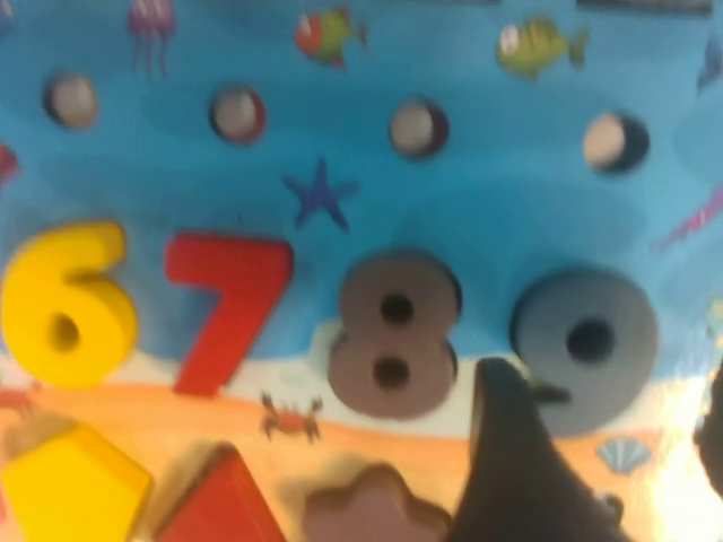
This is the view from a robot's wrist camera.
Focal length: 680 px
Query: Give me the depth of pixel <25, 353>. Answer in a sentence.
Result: The range from the camera to pixel <25, 353> is 15.6 cm.
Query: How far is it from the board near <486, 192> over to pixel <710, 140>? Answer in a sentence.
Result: The estimated distance from pixel <710, 140> to the board near <486, 192> is 4.4 cm.
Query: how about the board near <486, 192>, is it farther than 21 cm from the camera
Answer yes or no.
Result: No
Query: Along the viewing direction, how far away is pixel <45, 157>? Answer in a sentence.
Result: Pixel <45, 157> has a depth from the camera of 15.2 cm.
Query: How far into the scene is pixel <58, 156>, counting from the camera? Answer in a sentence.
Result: The depth of pixel <58, 156> is 15.2 cm.
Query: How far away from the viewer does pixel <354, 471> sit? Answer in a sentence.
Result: Pixel <354, 471> has a depth from the camera of 16.5 cm.
